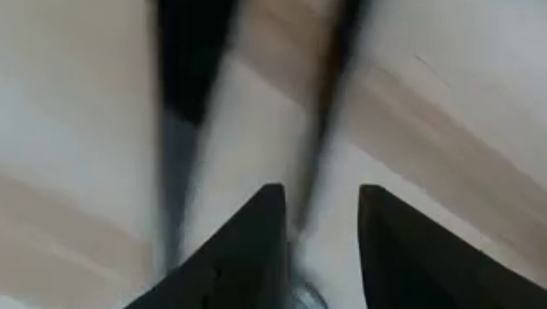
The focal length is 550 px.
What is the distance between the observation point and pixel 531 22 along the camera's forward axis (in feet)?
0.412

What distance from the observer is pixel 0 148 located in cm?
12.5

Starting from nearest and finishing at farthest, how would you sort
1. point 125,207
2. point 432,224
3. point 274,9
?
point 432,224 → point 274,9 → point 125,207

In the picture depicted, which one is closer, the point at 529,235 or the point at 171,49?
the point at 171,49

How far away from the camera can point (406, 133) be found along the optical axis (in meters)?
0.138

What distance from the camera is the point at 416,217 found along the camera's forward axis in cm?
8.9

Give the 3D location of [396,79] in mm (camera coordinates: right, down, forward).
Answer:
(29, -18, 129)

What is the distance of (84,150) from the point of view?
0.419 feet

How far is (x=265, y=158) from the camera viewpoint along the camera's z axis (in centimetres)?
13.5

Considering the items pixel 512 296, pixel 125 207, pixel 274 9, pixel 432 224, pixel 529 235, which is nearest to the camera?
pixel 512 296

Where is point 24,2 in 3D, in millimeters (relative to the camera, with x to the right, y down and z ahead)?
(-51, -31, 108)

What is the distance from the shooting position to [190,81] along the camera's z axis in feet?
0.398

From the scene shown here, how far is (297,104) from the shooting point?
0.129 metres

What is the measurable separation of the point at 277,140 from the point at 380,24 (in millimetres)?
37

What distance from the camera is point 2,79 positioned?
116 mm

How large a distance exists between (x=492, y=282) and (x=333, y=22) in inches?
2.74

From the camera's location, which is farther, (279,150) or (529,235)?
(529,235)

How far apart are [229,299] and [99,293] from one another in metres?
0.098

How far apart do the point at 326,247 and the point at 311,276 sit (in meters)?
0.011

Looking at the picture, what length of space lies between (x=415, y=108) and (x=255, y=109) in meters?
0.040

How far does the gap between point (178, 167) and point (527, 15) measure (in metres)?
0.090

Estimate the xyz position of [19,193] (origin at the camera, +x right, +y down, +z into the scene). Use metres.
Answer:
(-0.062, 0.009, 0.132)

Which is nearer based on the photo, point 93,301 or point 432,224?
point 432,224
